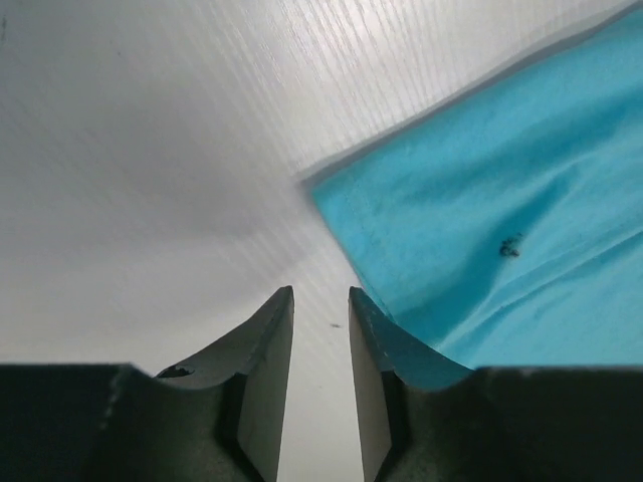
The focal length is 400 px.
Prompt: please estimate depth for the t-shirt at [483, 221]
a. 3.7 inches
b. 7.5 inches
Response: b

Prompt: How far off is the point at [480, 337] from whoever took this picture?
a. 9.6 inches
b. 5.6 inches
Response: a

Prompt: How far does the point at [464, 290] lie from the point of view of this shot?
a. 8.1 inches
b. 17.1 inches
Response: a

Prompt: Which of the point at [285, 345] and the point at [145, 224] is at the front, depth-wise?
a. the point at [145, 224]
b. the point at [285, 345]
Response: b

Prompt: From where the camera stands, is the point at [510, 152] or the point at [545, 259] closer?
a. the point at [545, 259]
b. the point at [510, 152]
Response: b

